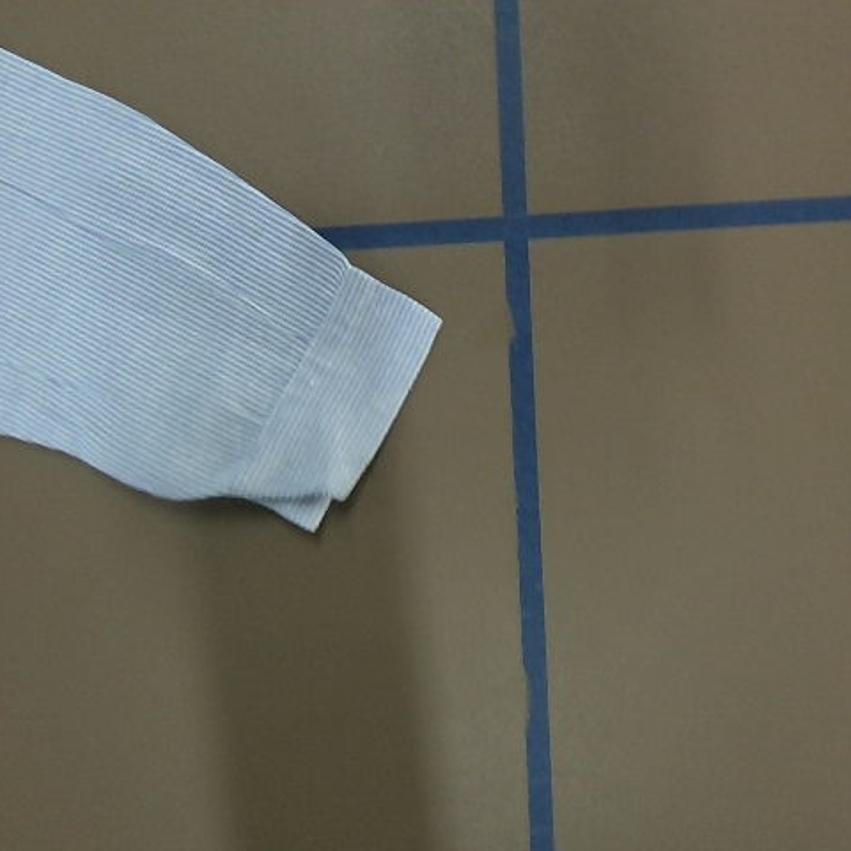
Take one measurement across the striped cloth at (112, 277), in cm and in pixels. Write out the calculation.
Physical size ≈ 13.9 cm
Opposite edges: (36, 442), (177, 139)
Size in the image = √((177 − 36)² + (442 − 139)²) = 334 px
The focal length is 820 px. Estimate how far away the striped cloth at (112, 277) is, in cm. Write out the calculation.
Depth = focal length × physical size / size in the image = 820 × 13.9 / 334 = 34.1 cm
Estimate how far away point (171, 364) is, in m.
0.338
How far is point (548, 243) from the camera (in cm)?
33.5
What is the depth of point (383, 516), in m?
0.341
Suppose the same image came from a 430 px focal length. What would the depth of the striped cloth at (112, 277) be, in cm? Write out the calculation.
Depth = focal length × physical size / size in the image = 430 × 13.9 / 334 = 17.9 cm
